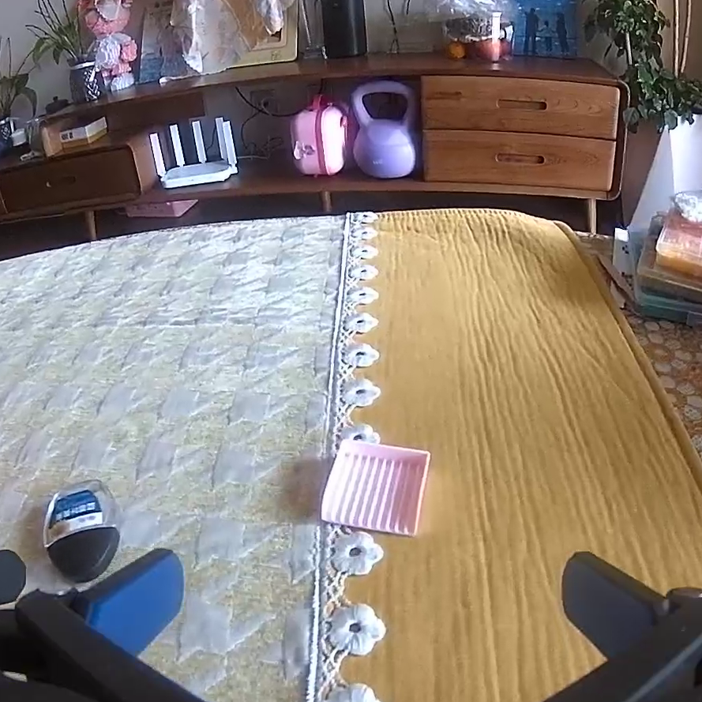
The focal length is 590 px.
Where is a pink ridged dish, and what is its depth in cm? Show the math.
Pixel: (377, 484)
Edges: (328, 479), (422, 495)
Span in the image = √((422 - 328)² + (495 - 479)²) = 95 px
True span ≈ 4.2 cm
Depth = focal length × true span / span in the image = 590 × 4.2 / 95 = 26.1 cm
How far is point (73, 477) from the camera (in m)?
0.283
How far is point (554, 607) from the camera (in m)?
0.215
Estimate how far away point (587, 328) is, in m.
0.355
